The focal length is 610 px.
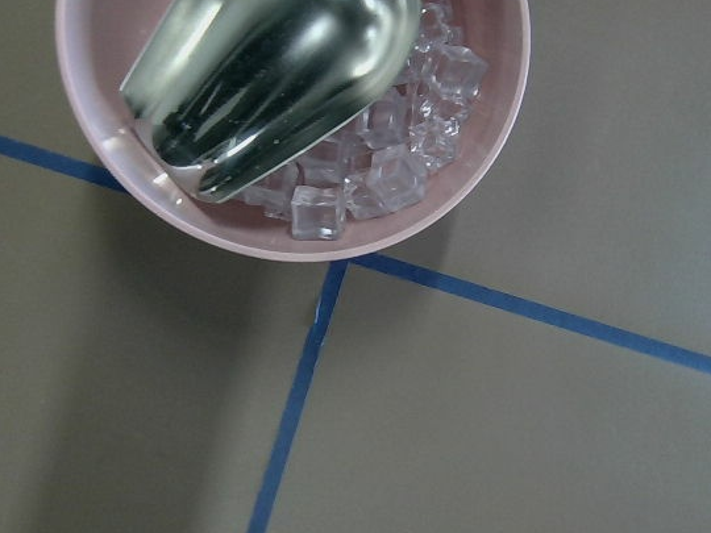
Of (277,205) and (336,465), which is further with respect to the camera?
(336,465)

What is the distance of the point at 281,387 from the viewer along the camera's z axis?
13.73 inches

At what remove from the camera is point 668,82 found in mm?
367

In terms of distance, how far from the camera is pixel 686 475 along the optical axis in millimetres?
363

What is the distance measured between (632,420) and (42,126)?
38.1 cm

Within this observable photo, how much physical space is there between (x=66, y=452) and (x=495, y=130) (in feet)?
0.933

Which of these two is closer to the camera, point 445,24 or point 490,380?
point 445,24

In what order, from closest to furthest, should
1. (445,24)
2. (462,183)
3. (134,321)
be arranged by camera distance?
(462,183) < (445,24) < (134,321)

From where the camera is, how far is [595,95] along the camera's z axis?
1.194 ft

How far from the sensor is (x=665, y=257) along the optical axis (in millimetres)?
365

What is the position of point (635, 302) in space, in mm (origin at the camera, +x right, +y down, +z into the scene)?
(169, 22, 363)

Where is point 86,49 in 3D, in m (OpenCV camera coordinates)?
(-0.117, -0.094, 0.267)

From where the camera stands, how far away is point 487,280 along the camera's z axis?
0.357 meters

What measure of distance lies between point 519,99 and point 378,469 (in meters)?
0.217

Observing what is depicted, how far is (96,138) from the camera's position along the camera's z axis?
10.23 inches

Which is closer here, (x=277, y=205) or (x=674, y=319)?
(x=277, y=205)

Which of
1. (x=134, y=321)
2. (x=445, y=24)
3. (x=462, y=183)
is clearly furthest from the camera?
(x=134, y=321)

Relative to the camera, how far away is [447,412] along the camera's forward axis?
0.354 metres

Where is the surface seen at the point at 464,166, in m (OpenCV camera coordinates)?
(0.052, -0.048, 0.290)

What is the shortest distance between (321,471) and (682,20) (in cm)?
35.1

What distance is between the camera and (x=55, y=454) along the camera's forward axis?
1.119 ft

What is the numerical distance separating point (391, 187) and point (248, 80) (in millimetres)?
84

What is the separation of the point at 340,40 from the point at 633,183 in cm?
20.5
